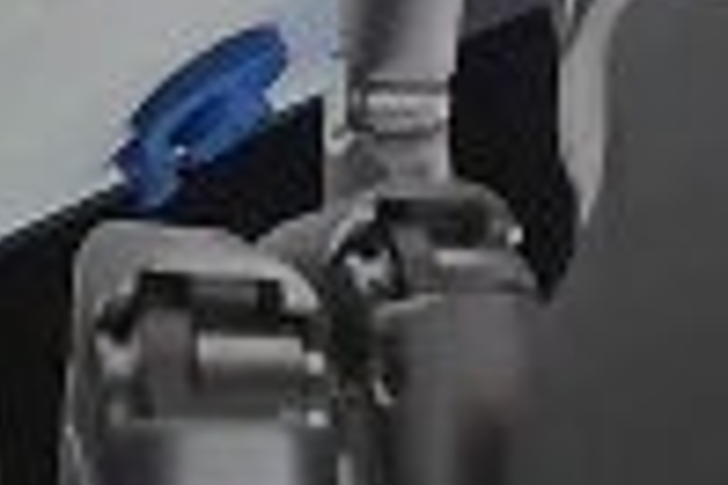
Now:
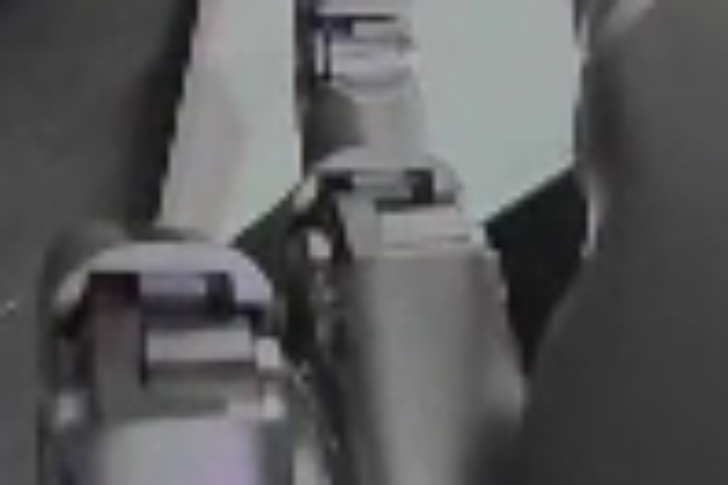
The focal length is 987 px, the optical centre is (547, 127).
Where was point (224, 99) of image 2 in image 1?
out of view
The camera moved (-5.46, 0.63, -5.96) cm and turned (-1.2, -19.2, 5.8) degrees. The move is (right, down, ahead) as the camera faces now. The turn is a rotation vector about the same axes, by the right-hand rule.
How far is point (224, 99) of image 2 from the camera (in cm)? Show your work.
In image 1: out of view, so can't triangulate
Depth by eye ≈ 18.5 cm
